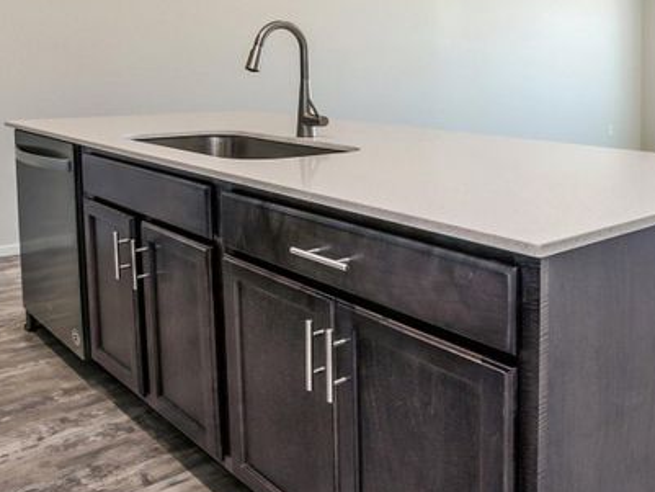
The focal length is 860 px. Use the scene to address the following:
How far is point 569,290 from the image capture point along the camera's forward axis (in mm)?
1184

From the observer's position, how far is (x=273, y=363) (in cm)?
177

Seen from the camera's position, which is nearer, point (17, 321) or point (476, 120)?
point (17, 321)

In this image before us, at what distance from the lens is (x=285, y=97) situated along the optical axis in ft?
19.4

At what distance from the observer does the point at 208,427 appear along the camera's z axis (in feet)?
6.80

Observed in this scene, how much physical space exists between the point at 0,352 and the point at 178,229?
1440 mm

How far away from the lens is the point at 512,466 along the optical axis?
1194 millimetres

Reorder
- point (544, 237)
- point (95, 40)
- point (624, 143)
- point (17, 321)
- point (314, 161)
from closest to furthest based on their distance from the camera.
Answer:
1. point (544, 237)
2. point (314, 161)
3. point (17, 321)
4. point (95, 40)
5. point (624, 143)

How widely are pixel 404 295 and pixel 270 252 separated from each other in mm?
455

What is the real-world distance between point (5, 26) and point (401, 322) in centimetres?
397

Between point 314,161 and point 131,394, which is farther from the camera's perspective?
point 131,394

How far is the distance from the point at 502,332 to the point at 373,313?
0.30m

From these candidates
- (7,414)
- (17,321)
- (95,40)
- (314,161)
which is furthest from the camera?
(95,40)

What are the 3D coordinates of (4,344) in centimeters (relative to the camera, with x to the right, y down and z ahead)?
(-123, 38, 331)

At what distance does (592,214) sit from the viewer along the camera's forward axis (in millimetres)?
1262

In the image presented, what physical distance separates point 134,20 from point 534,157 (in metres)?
3.67

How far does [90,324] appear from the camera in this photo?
9.14 ft

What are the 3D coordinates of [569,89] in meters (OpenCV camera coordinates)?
(2.36, -1.52, 8.34)

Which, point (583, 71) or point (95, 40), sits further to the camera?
point (583, 71)

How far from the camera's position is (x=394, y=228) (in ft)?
4.53

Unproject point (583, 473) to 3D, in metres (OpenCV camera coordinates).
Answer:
(0.39, 0.34, 1.26)

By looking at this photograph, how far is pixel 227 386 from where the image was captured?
1.98m

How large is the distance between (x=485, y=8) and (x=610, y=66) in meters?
2.26
